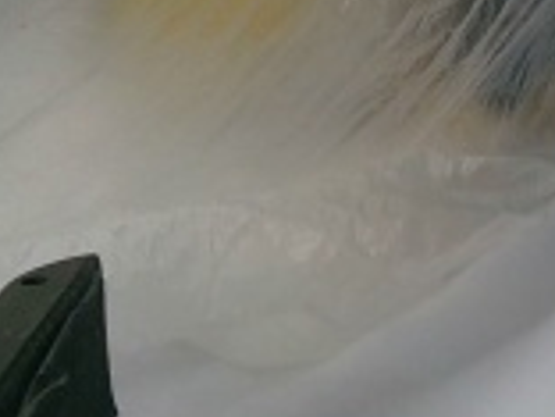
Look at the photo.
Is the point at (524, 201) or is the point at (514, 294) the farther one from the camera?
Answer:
point at (524, 201)
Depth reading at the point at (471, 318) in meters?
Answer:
0.230
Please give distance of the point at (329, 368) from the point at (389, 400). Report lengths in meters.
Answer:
0.019
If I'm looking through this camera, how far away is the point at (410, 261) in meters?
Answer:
0.249
